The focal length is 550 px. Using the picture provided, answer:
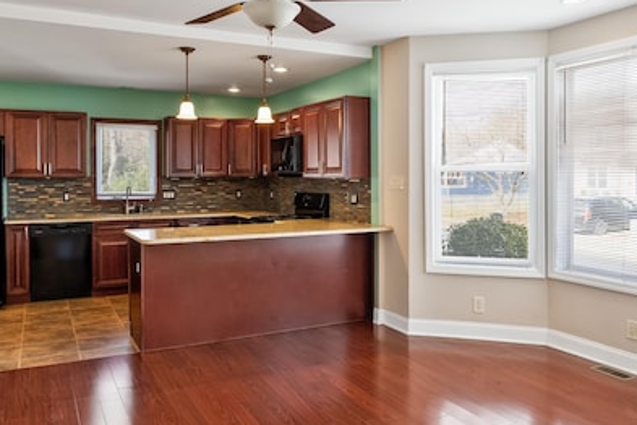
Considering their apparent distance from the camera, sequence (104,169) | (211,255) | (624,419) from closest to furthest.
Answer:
(624,419), (211,255), (104,169)

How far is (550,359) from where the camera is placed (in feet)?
13.0

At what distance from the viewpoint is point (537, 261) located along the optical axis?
427 centimetres

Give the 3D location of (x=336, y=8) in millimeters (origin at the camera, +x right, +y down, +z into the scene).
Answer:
(125, -1399, 3706)

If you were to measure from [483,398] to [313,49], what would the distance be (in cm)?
303

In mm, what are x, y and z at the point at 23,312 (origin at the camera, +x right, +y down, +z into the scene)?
(-2896, 970, 5583)

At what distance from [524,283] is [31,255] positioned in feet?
16.3

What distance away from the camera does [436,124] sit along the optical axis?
4.51 metres

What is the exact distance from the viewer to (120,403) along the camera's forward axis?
3285 mm

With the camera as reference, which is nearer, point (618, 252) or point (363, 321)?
point (618, 252)

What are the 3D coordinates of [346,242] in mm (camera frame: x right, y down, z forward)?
(252, 263, 4964)

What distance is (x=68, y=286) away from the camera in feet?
20.1

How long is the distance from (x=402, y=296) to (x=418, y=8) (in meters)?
2.34

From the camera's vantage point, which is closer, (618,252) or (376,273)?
(618,252)

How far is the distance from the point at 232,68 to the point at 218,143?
167 cm

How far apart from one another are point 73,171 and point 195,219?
4.82 ft

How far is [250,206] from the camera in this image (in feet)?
25.3

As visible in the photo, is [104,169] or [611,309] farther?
[104,169]

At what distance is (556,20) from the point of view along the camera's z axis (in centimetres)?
386

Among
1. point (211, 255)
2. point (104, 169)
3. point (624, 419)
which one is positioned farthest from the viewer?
point (104, 169)

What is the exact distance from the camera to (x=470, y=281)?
448 cm

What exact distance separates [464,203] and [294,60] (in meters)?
2.02

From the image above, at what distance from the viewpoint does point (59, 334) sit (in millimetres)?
4732
